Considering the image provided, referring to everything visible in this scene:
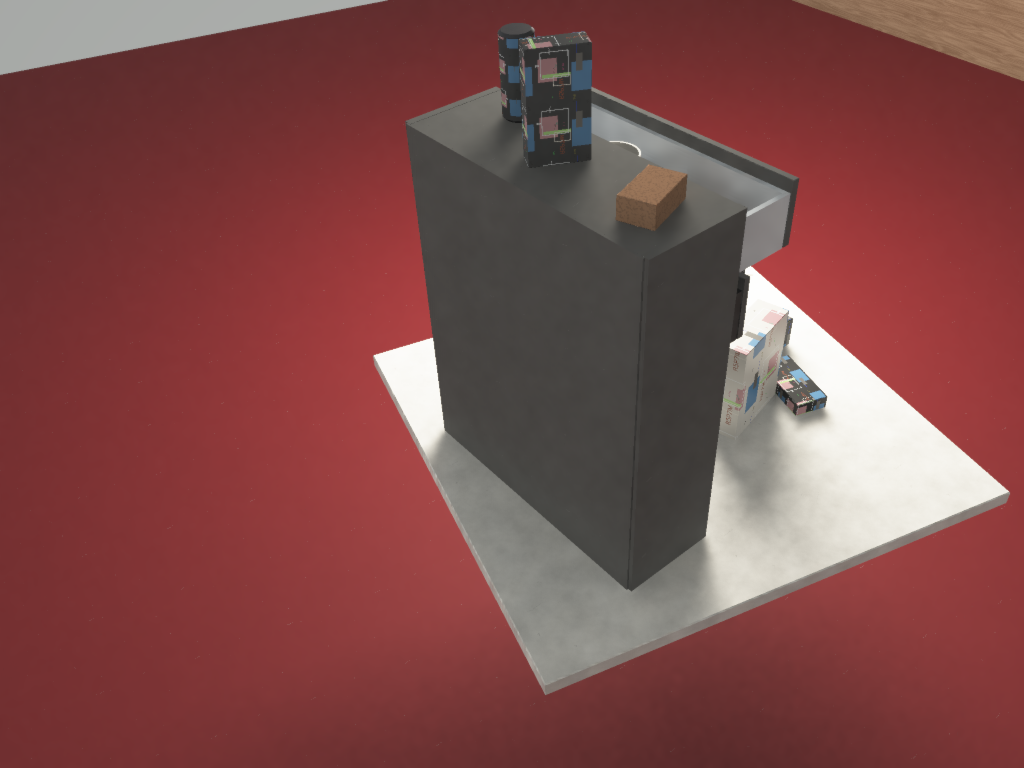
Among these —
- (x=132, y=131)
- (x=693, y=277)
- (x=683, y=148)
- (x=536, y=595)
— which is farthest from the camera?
(x=132, y=131)

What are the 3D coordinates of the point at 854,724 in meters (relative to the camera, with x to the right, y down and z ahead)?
(0.764, 0.760, 2.158)

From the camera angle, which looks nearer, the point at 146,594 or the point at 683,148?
the point at 683,148

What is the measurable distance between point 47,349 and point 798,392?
8.610 feet

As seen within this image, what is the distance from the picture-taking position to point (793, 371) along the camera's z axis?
193.0 cm

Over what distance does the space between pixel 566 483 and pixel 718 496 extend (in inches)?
12.48

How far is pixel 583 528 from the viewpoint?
1605 mm

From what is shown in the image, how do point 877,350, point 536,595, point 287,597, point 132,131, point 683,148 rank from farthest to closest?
point 132,131, point 877,350, point 287,597, point 536,595, point 683,148

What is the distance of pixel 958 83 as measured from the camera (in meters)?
4.61

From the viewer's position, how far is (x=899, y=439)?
1813 mm

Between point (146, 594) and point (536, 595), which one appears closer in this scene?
point (536, 595)

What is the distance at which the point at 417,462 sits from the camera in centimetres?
284.8

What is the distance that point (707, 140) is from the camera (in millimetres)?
1418

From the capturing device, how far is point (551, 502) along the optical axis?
1657 millimetres

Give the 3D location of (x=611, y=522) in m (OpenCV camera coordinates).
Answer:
(0.156, 0.218, 1.519)

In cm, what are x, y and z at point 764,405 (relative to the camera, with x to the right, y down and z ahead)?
(49.5, 4.2, 189.6)

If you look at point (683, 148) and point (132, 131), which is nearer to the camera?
point (683, 148)

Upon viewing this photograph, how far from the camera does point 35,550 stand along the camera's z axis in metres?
2.66

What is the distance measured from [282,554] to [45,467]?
0.86 metres

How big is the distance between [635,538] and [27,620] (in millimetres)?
1779

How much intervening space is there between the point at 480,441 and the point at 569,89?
0.71 meters

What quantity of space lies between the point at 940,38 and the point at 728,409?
3.96 m

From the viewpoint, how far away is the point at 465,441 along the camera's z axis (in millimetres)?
1834
